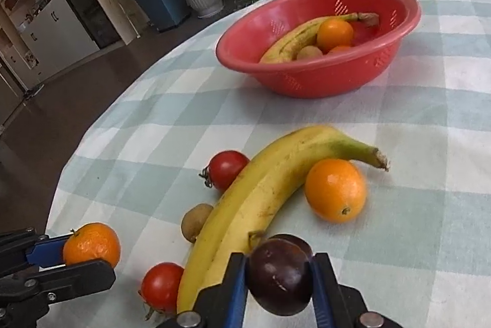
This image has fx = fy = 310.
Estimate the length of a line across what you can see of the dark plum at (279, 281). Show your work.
Real span ≈ 3.2 cm
Opposite edges: (279, 234), (279, 316)
Span in the image = 316 - 234 = 82 px
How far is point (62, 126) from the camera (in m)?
2.043
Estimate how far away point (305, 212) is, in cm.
19.7
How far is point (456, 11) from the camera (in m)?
0.297
